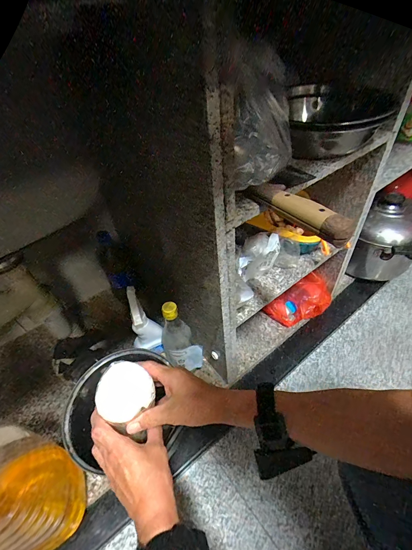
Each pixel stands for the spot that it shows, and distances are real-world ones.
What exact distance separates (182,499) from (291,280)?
504 mm

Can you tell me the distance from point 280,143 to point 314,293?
471 millimetres

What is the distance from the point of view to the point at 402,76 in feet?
1.432

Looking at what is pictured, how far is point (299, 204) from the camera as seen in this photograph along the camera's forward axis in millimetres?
321

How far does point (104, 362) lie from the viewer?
61.7cm

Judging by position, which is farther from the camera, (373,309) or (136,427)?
(373,309)

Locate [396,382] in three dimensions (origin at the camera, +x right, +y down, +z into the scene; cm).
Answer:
(47.9, 27.1, 69.7)

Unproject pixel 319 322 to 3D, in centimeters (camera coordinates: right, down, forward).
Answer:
(32.5, 13.5, 79.2)

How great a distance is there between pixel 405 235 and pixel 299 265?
340 mm

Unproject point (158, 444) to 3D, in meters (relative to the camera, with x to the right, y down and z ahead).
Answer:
(-0.062, 0.221, 0.362)

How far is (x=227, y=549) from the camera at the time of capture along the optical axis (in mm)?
524

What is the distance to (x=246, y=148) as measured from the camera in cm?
35.1

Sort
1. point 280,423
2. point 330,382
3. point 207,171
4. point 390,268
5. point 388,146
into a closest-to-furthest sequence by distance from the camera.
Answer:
point 207,171 < point 280,423 < point 388,146 < point 330,382 < point 390,268

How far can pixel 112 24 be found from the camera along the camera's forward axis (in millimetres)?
262

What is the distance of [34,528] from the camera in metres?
0.427

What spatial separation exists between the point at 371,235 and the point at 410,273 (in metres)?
0.337

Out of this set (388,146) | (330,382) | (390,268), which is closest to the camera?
(388,146)

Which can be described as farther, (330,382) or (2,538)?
(330,382)

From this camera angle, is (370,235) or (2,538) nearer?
(2,538)

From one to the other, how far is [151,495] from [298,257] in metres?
0.493

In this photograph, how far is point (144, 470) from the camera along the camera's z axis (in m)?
0.330

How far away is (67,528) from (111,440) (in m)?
0.299

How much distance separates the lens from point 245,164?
360mm
